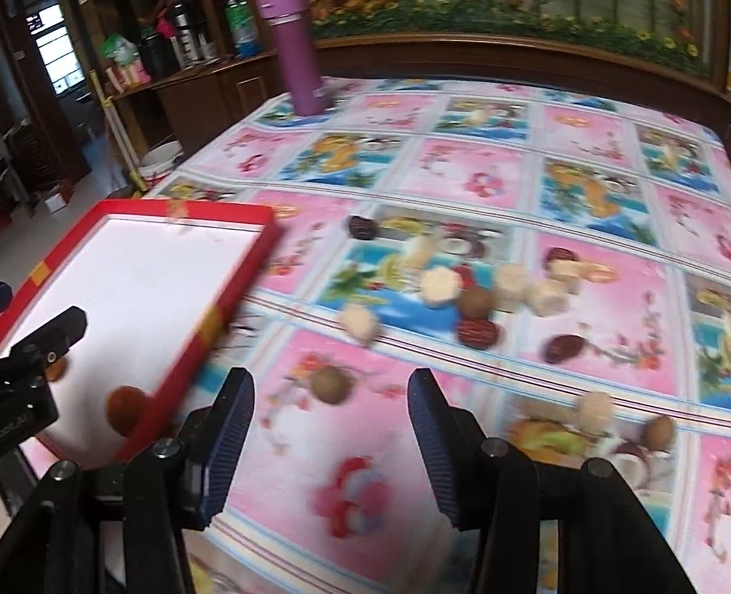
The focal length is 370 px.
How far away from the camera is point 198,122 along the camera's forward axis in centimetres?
144.5

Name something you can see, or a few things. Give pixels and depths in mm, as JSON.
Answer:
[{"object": "tablecloth", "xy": [546, 162], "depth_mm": 361}]

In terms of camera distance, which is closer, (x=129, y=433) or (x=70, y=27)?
(x=129, y=433)

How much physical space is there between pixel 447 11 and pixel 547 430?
4.476ft

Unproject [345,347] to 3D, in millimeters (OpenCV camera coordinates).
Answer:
(-12, 33, 238)

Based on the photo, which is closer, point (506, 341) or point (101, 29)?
point (506, 341)

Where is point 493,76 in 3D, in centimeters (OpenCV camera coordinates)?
(44.9, -72.6, 103.6)

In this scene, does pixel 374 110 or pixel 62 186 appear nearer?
pixel 374 110

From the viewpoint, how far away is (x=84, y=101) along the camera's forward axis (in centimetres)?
294.6

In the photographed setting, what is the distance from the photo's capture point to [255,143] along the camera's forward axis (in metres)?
0.486

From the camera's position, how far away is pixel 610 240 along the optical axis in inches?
10.61

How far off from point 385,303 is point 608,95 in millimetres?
1229

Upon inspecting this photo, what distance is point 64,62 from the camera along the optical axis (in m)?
3.071

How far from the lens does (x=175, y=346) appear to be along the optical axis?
246 millimetres

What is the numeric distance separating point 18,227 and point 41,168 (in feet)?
2.383

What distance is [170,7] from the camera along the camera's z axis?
122.7cm

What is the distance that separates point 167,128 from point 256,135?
187.6 cm

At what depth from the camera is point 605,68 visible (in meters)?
0.847
